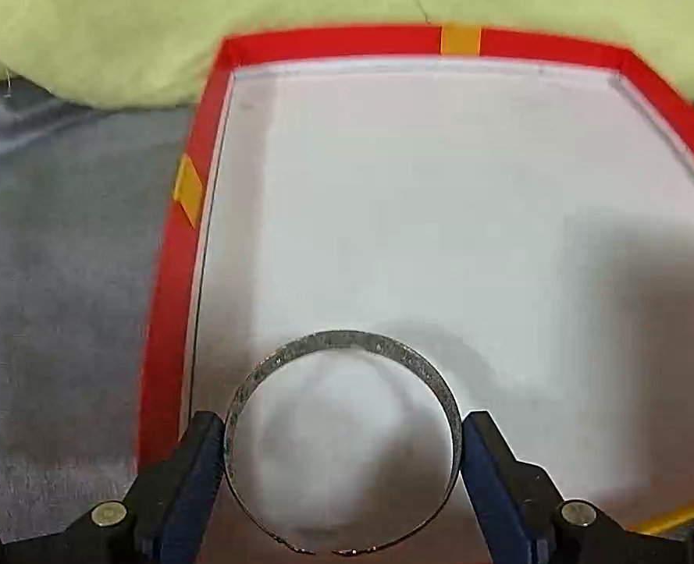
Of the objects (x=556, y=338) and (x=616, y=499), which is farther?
(x=556, y=338)

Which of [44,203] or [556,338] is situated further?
[44,203]

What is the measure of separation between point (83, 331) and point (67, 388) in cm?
2.5

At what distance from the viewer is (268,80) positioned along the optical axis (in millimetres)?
257

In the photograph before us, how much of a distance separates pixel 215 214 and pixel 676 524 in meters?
0.205

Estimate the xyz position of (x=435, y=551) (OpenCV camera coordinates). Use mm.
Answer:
(25, 73, 115)

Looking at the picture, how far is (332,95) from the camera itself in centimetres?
24.6

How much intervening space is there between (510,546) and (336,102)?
224 mm

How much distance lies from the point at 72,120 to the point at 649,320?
1.111 feet

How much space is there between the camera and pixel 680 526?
0.108m

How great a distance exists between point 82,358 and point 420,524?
130mm

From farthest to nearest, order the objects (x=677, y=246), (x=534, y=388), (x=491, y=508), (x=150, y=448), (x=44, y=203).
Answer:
(x=44, y=203) > (x=677, y=246) > (x=534, y=388) > (x=150, y=448) > (x=491, y=508)

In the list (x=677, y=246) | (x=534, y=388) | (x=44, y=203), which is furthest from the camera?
(x=44, y=203)

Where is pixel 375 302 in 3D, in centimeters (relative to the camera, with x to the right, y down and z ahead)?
(1.0, 0.7, 16.4)

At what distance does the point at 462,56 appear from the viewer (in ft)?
0.863

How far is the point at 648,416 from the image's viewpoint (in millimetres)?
133

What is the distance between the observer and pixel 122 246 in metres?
0.191

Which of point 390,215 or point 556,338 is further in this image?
point 390,215

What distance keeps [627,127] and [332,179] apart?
187 mm

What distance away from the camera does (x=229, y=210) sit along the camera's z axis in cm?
19.5

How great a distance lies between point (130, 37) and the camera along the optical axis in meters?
0.224

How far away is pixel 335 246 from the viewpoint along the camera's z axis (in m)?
0.181

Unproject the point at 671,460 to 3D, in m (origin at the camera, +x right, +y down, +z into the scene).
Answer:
(0.107, 0.057, 0.123)
